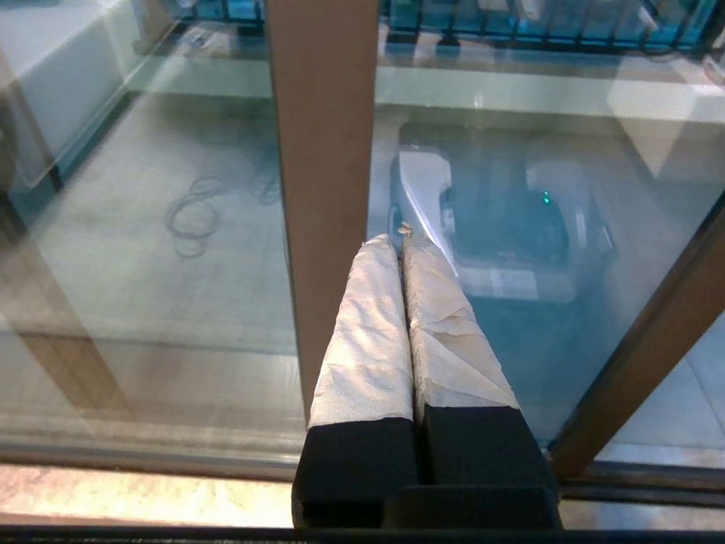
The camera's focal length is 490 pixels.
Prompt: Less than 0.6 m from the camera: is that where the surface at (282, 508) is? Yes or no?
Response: No.

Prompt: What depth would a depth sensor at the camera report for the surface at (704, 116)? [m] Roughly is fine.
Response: Approx. 0.51 m.

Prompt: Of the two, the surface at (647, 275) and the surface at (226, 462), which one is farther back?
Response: The surface at (226, 462).

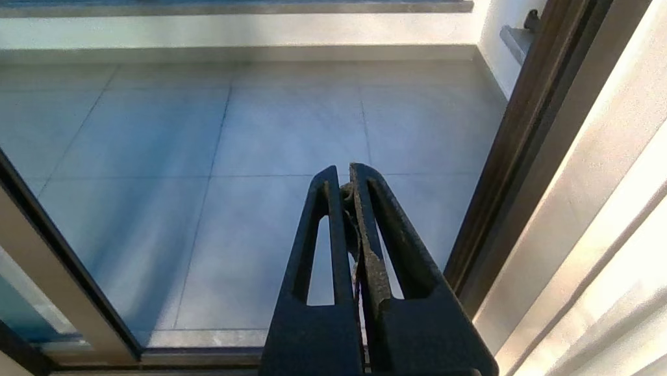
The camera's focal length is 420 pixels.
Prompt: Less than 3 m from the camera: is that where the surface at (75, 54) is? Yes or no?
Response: Yes.

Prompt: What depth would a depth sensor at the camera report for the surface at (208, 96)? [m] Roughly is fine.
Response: Approx. 1.85 m.

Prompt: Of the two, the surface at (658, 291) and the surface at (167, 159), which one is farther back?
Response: The surface at (167, 159).

